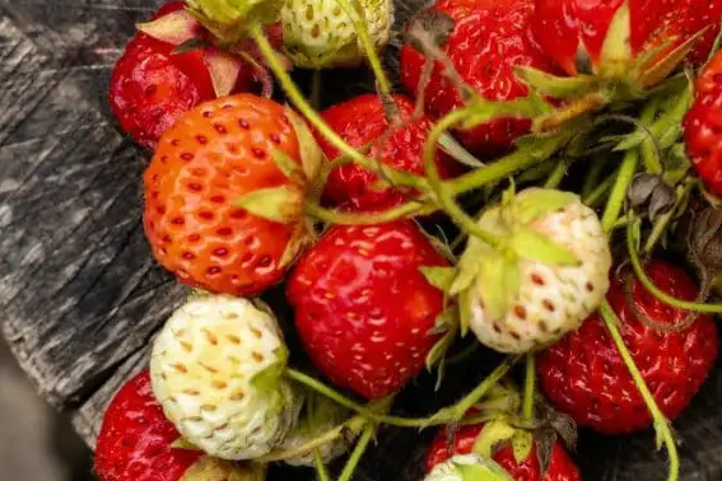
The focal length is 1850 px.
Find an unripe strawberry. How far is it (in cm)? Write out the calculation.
Location: (224, 377)
Opposite edges: (192, 299), (257, 457)
Apparent span = √((257 − 192)² + (457 − 299)²) = 171 px
Real span ≈ 1.9 cm
Depth = focal length × real span / apparent span = 1850 × 1.9 / 171 = 20.6 cm
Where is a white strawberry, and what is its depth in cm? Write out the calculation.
Location: (534, 271)
Opposite edges: (480, 339), (583, 205)
Apparent span = √((583 − 480)² + (339 − 205)²) = 169 px
Real span ≈ 1.8 cm
Depth = focal length × real span / apparent span = 1850 × 1.8 / 169 = 19.7 cm
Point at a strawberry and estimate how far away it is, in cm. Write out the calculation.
Location: (229, 194)
Opposite edges: (203, 286), (257, 97)
Apparent span = √((257 − 203)² + (286 − 97)²) = 197 px
Real span ≈ 2.2 cm
Depth = focal length × real span / apparent span = 1850 × 2.2 / 197 = 20.7 cm
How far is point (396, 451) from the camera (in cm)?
23.9
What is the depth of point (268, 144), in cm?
20.9
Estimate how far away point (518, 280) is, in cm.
19.9
